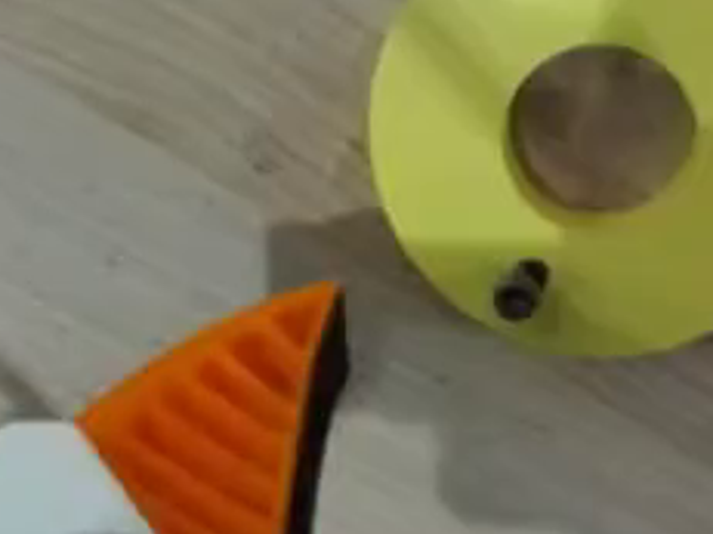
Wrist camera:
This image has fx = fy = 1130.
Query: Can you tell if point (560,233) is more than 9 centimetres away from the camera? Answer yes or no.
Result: yes
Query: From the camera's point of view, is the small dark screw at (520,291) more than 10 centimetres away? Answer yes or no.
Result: yes
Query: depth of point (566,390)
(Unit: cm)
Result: 24.2 centimetres
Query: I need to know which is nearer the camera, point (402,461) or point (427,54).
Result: point (427,54)
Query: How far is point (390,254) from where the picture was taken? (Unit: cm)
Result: 24.1 centimetres
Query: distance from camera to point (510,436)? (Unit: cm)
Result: 24.9 centimetres
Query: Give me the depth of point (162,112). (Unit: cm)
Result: 24.2 centimetres
